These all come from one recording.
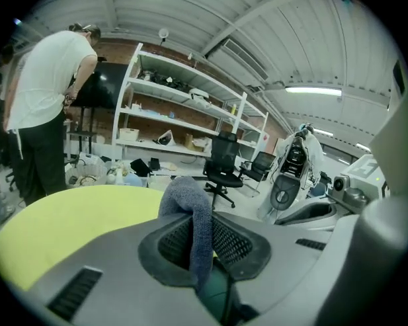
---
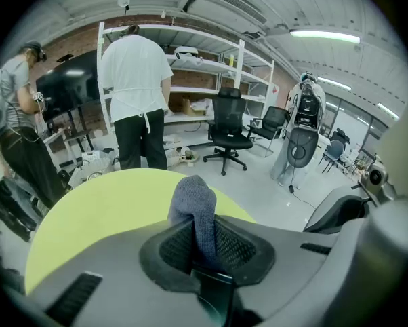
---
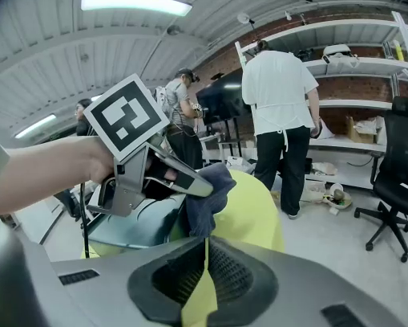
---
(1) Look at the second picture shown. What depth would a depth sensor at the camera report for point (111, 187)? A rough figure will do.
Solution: about 0.2 meters
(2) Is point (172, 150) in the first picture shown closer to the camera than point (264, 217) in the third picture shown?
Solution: no
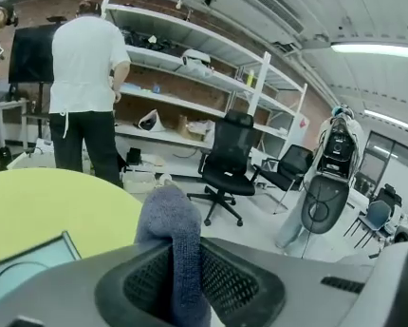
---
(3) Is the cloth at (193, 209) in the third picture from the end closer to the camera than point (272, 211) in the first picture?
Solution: yes
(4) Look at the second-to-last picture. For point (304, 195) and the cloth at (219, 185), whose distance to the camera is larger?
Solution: point (304, 195)
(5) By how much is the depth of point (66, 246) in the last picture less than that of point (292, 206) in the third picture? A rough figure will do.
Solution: 0.8 meters
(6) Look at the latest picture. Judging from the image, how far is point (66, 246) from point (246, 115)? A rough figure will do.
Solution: about 1.9 meters
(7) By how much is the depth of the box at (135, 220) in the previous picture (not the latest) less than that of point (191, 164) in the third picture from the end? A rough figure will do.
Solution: 1.4 meters
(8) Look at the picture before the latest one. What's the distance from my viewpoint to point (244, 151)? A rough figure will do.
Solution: about 2.7 meters
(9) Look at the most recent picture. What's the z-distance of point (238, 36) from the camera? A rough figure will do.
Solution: about 2.1 meters
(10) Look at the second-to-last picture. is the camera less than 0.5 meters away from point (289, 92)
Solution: no
